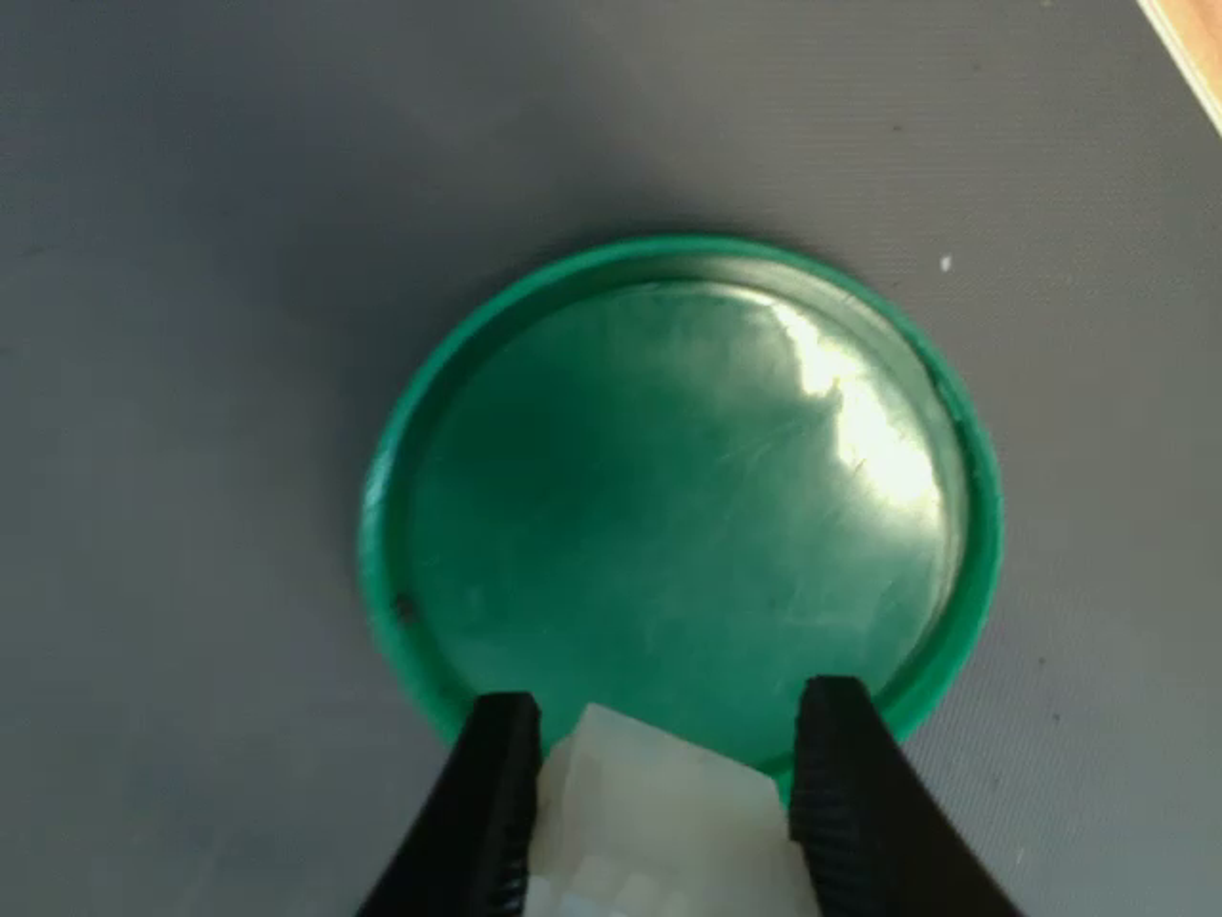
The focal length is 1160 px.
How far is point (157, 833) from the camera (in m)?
0.174
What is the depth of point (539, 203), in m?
0.146
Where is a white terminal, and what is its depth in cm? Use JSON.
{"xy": [659, 828], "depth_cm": 10.4}
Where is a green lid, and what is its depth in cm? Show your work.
Location: (678, 501)
Endpoints: (375, 454), (1000, 556)
Size in pixels = √((1000 - 375)² + (556 - 454)²) = 633 px
Actual size ≈ 8.8 cm
Distance from the camera = focal length · actual size / size in pixels = 1160 · 8.8 / 633 = 16.1 cm
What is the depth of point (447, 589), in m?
0.162
